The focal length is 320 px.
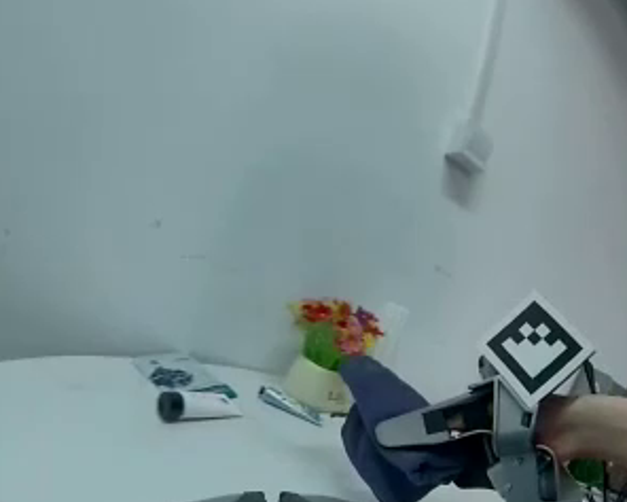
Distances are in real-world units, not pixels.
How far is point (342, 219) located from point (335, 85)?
241mm

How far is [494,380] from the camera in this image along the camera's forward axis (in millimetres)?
209

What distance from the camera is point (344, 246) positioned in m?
0.615

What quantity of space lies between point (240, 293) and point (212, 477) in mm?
330

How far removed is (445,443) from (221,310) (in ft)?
1.380

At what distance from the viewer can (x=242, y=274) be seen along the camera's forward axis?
54.9cm

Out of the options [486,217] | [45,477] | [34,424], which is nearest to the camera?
[45,477]

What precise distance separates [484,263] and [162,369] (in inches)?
29.29

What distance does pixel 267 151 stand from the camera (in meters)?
0.546

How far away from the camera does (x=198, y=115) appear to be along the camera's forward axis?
0.498m

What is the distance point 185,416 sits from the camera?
335mm

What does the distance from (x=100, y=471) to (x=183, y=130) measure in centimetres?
49.0

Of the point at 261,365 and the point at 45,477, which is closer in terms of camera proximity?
the point at 45,477

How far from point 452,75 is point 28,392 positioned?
92.5cm

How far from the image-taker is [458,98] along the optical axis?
67.9 cm

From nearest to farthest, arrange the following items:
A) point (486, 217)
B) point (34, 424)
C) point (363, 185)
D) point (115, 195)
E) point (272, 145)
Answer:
point (34, 424), point (115, 195), point (272, 145), point (363, 185), point (486, 217)

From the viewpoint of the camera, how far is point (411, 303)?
689mm

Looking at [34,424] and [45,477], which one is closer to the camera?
[45,477]

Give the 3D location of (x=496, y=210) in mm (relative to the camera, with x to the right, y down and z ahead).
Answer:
(439, -111, 754)

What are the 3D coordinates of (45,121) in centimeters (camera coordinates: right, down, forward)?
(-40.5, -23.1, 40.7)

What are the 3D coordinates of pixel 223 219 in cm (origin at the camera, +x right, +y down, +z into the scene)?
(-14.8, -5.7, 52.9)

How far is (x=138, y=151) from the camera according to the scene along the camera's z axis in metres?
0.470

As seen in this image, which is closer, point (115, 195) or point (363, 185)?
point (115, 195)
